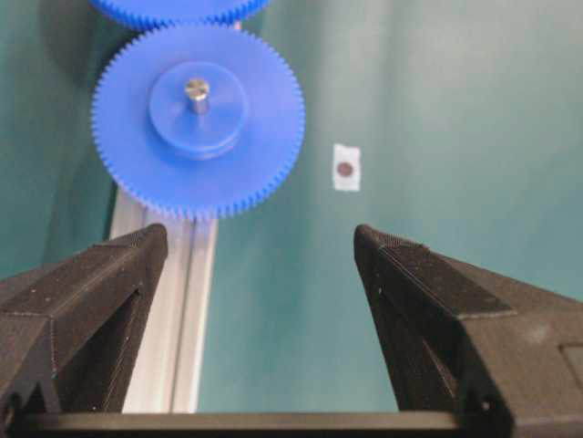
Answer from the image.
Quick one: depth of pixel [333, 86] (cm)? 41.3 cm.
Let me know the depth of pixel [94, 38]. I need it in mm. 410 mm.
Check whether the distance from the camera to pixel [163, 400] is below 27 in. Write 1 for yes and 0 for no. 1
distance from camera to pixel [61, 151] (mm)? 380 mm.
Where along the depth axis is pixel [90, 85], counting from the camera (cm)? 39.7 cm.
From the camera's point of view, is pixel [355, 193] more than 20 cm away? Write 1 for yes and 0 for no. 1
